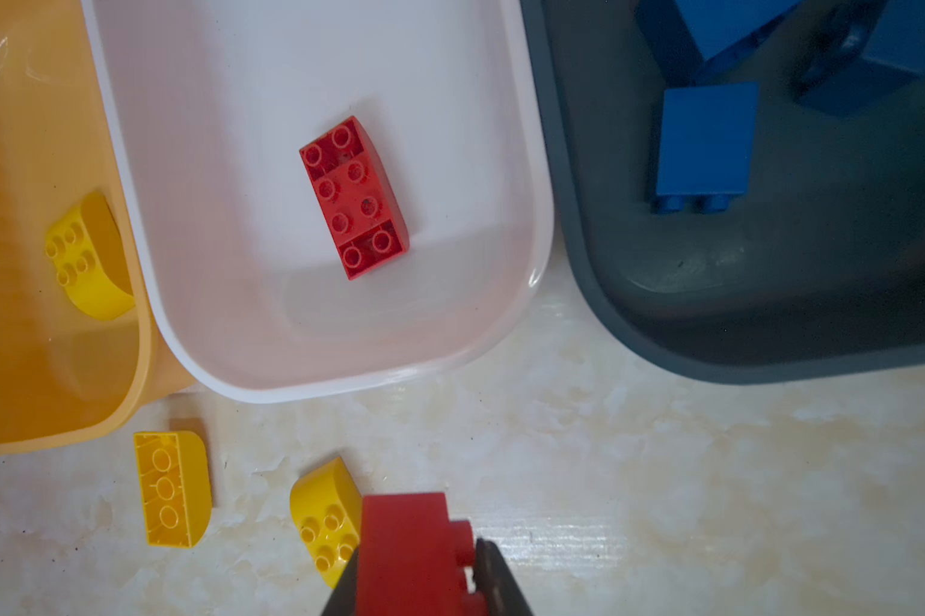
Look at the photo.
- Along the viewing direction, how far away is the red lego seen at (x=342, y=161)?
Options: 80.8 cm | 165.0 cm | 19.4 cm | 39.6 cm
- 19.4 cm
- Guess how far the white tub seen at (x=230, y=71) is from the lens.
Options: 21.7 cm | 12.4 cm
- 21.7 cm
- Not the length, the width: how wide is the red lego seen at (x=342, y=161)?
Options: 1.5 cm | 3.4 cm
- 3.4 cm
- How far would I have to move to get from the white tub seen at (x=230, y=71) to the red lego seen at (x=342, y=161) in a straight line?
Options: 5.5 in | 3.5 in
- 3.5 in
